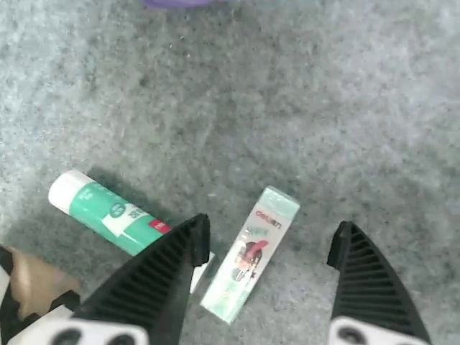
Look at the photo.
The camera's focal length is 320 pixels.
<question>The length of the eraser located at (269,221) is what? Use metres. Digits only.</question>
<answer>0.060</answer>
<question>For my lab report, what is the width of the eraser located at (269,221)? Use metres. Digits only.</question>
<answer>0.016</answer>
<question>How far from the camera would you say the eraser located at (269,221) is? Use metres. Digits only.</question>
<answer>0.134</answer>
